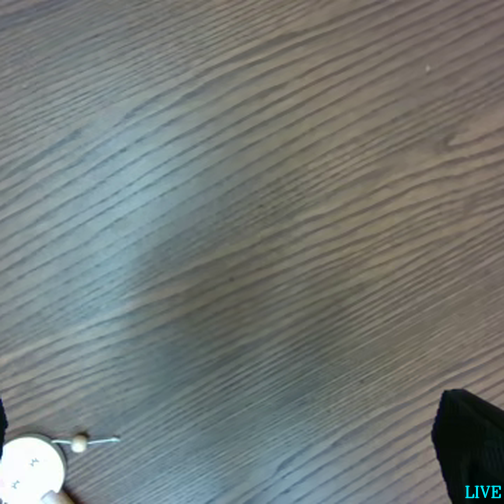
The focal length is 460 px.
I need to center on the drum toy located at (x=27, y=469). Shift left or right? left
